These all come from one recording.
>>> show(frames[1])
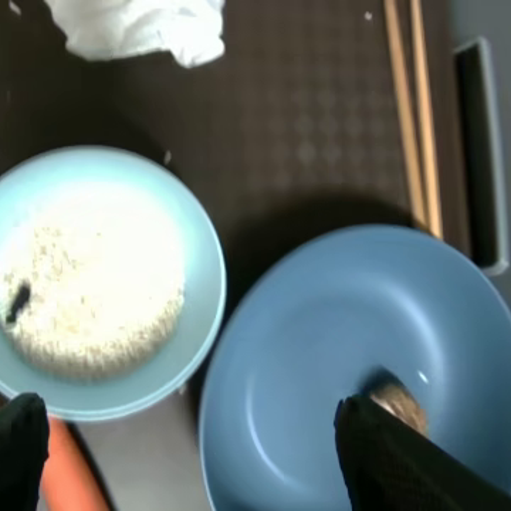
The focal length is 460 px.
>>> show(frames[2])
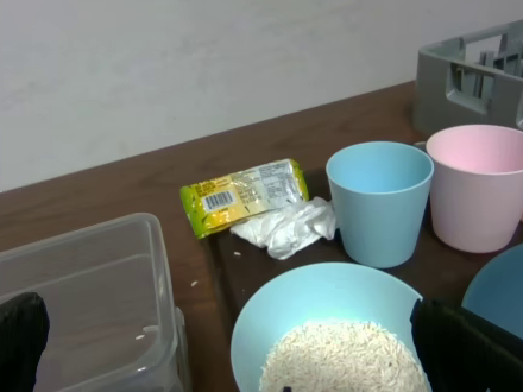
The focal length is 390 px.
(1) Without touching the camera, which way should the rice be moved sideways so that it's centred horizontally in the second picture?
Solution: Left
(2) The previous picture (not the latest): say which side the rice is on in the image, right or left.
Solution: Left
